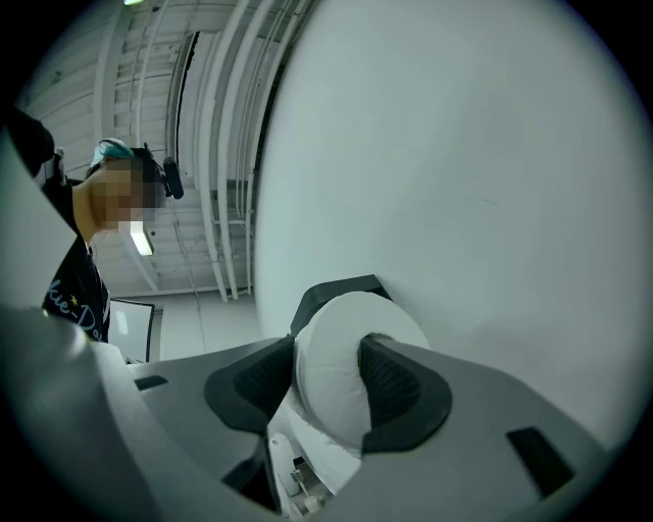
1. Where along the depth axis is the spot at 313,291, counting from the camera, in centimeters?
15.9
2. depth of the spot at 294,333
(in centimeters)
20.9
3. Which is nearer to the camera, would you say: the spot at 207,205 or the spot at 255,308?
spot at 207,205
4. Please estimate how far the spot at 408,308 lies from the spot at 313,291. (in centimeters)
11.2
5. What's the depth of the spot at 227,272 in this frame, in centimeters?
203.8
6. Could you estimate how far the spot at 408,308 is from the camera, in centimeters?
16.4
